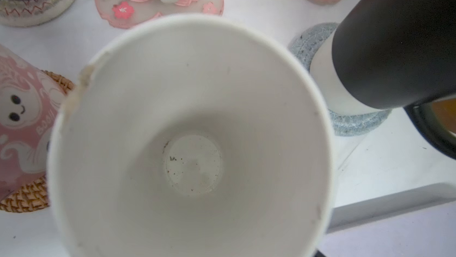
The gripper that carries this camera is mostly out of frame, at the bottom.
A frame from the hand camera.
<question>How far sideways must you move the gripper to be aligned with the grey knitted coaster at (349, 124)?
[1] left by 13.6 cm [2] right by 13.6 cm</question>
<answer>[2]</answer>
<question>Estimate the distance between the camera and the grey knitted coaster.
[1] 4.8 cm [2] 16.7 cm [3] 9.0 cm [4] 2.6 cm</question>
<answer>[2]</answer>
